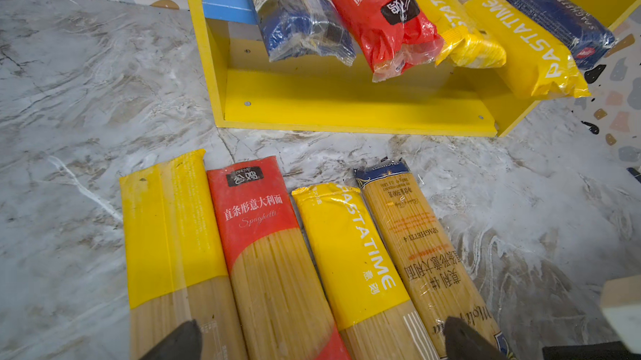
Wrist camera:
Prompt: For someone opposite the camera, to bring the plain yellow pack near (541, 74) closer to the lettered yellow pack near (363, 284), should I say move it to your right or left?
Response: Right

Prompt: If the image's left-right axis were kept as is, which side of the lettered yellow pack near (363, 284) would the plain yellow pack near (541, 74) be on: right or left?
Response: Right

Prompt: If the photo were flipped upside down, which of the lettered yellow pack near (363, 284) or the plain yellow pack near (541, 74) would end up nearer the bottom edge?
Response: The plain yellow pack

